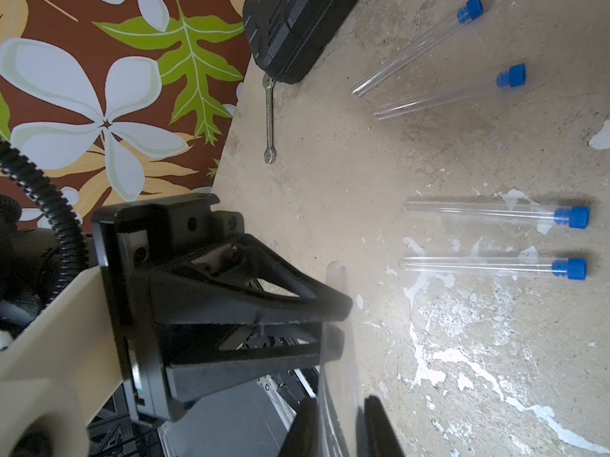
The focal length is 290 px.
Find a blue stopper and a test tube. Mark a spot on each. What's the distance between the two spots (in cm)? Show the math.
Blue stopper: at (472, 10), depth ≈ 27.8 cm
Test tube: at (510, 78), depth ≈ 25.4 cm
Difference across the image ≈ 7.6 cm
Depth difference = 27.8 - 25.4 = 2.4 cm
Total distance = √(difference across the image² + depth difference²) = √(7.6² + 2.4²) = 8.0 cm
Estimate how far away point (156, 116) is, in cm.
56.5
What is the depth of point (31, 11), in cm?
40.7
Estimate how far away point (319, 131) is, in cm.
43.0
